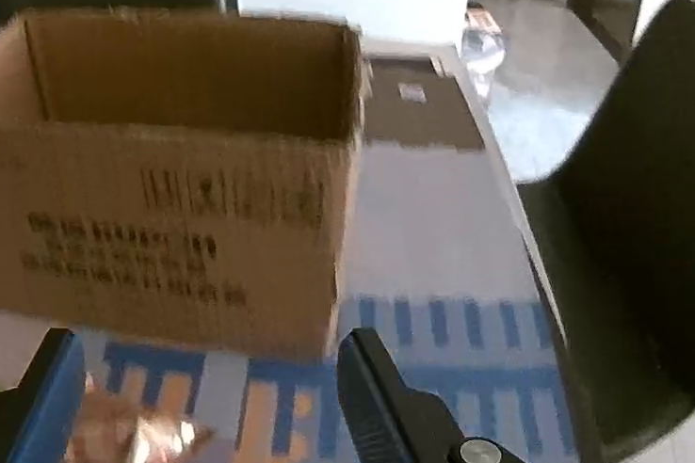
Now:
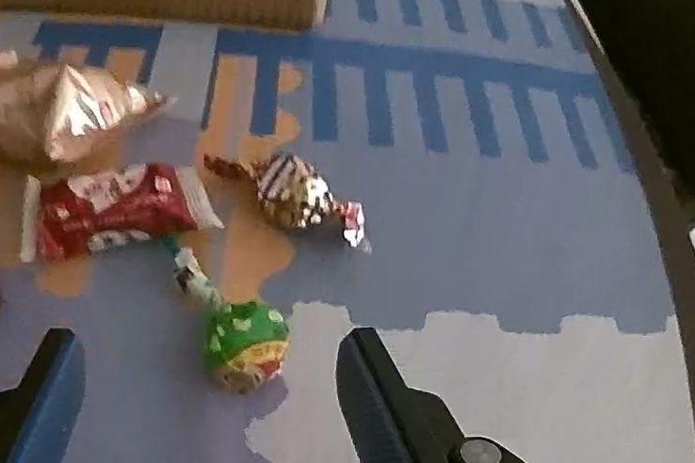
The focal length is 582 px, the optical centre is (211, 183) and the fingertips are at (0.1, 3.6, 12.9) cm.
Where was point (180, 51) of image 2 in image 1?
[219, 378]
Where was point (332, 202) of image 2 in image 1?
out of view
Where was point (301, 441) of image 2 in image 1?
out of view
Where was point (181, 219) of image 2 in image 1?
out of view
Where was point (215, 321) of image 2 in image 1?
out of view
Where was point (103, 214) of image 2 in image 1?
out of view
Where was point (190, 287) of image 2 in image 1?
out of view
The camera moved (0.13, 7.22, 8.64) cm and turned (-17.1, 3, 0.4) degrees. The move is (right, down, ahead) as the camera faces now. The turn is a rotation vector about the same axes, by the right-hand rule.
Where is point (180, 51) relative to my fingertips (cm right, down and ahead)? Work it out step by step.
Match in image 1: (219, 378)
Lens distortion: too large to triangulate
Depth ≈ 25.6 cm
Right of the camera ≈ -1.4 cm
Down from the camera ≈ -6.0 cm
Offset = (right, down, depth) - fingertips = (-1.4, -6.0, 25.6) - (0.1, 3.6, 12.9) = (-1.5, -9.6, 12.7) cm
Between the fingers? no
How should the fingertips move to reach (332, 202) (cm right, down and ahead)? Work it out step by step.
Match in image 1: out of view, so can't triangulate
Depth ≈ 19.0 cm
Right of the camera = (x - centre x) × depth / focal length = (332 - 211) × 19.0 / 582 = 4.0 cm
Down from the camera = (y - centre y) × depth / focal length = (202 - 183) × 19.0 / 582 = 0.6 cm
Offset = (right, down, depth) - fingertips = (4.0, 0.6, 19.0) - (0.1, 3.6, 12.9) = (3.9, -3.0, 6.1) cm
Between the fingers? no
